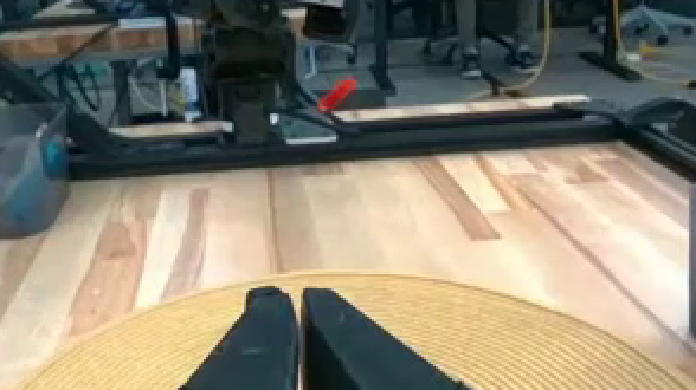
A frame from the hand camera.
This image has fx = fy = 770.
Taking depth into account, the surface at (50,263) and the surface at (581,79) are 4.22 m apart.
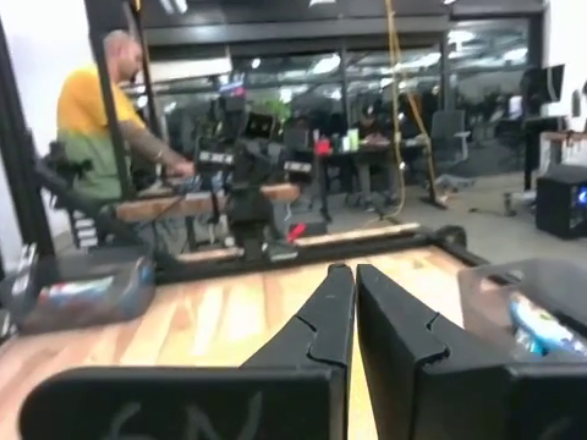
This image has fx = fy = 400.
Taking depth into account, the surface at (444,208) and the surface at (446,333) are 4.82 m apart.
